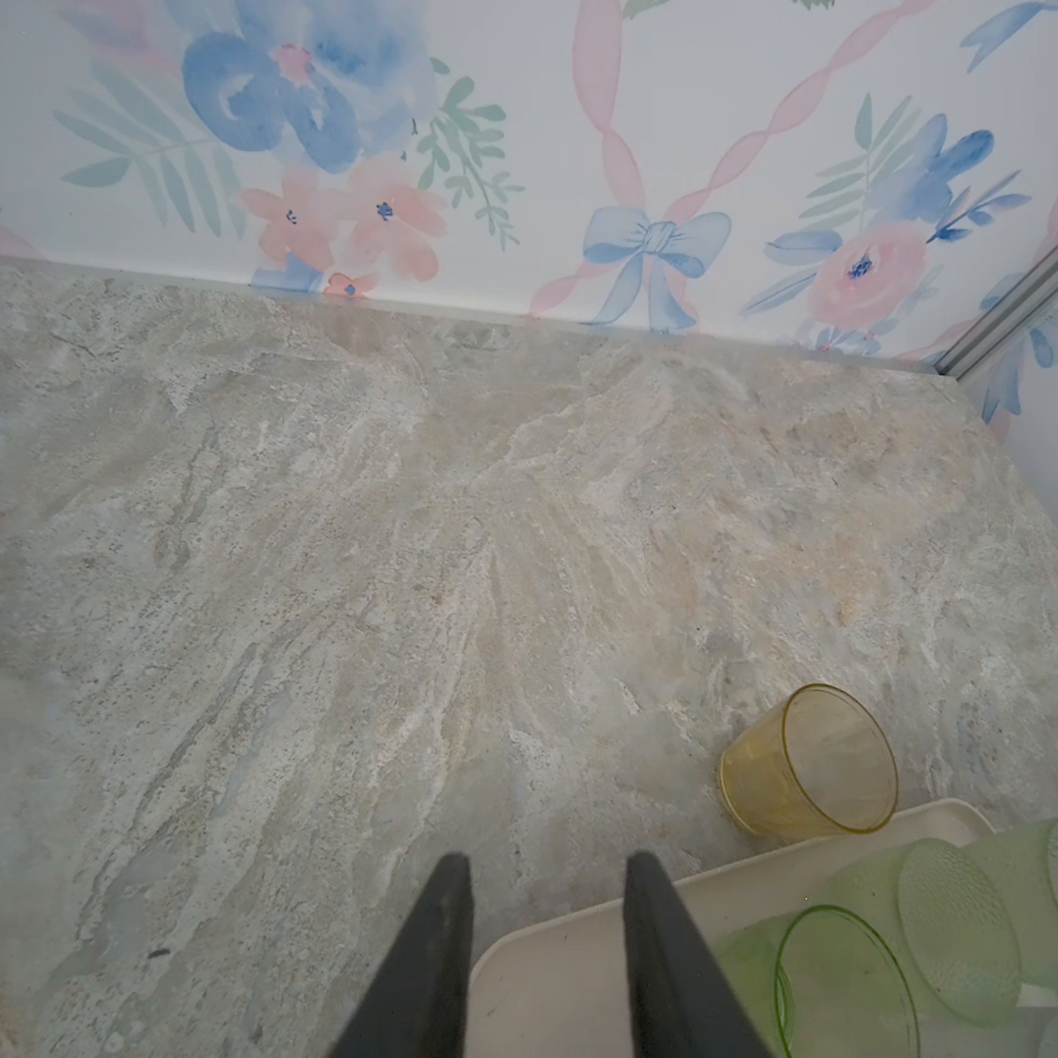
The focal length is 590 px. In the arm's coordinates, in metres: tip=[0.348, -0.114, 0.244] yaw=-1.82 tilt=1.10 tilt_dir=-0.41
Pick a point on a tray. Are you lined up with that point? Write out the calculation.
Tray: pixel (547, 989)
Going straight down, the gripper lands at: (393, 953)
Offset right in the picture ≈ 0.075 m
Offset up in the picture ≈ -0.014 m
Picture right, in the arm's axes = (cos(yaw), sin(yaw)) = (cos(-1.82), sin(-1.82)) = (-0.247, -0.969)
Picture up, in the arm's axes = (-sin(yaw), cos(yaw)) = (0.969, -0.247)
Move = offset right * picture right + offset up * picture up = 0.075 * (-0.247, -0.969) + (-0.014) * (0.969, -0.247) = (-0.032, -0.069) m
Goal = tip + move = (0.348, -0.114) + (-0.032, -0.069) = (0.316, -0.183) m
Distance to move = sqrt((-0.032)^2 + (-0.069)^2) = 0.076 m
Lined up (within 0.02 m)? 0.076 >= 0.02, so no
